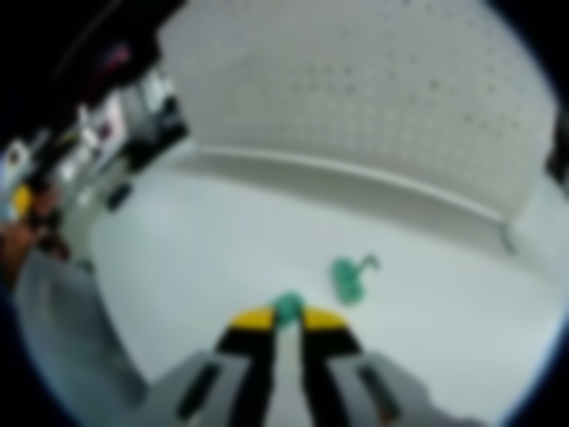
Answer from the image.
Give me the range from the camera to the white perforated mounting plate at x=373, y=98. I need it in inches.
6.8 in
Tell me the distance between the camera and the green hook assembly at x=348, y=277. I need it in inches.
6.1 in
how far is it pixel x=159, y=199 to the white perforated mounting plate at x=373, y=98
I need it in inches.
15.8 in
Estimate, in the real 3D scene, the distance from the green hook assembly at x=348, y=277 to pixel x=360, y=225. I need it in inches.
2.8 in
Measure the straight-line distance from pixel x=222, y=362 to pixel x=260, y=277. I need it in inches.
5.1 in
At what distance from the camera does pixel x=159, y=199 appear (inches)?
12.4 in
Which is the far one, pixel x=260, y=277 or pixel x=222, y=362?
Pixel x=260, y=277
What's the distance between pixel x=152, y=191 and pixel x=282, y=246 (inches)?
13.9 in
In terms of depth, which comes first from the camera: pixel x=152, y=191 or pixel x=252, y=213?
Pixel x=252, y=213
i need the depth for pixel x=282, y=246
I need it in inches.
7.9 in
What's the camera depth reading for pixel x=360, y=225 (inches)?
8.0 in
